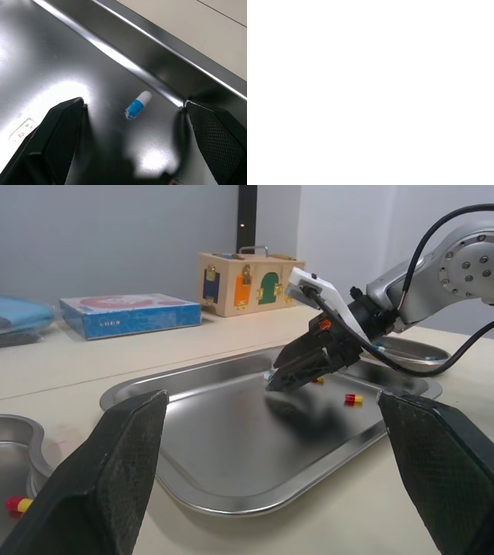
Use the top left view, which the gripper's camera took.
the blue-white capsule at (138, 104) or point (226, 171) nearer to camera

point (226, 171)

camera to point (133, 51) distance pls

approximately 0.115 m

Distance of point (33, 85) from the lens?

approximately 0.112 m

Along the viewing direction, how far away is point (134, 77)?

approximately 0.119 m

